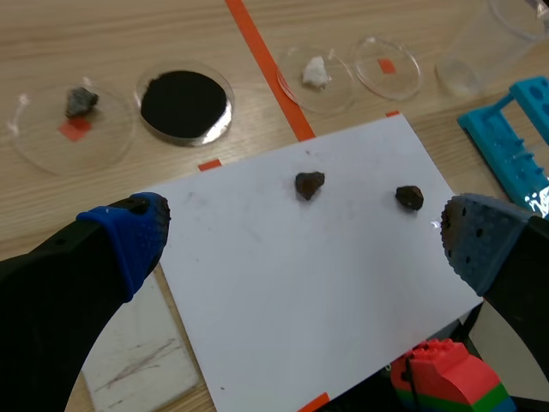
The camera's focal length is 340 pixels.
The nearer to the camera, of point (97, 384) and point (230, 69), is point (97, 384).
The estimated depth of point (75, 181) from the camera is ten inches.
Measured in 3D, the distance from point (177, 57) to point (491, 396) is fifteen inches.
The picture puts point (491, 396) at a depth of nine inches.
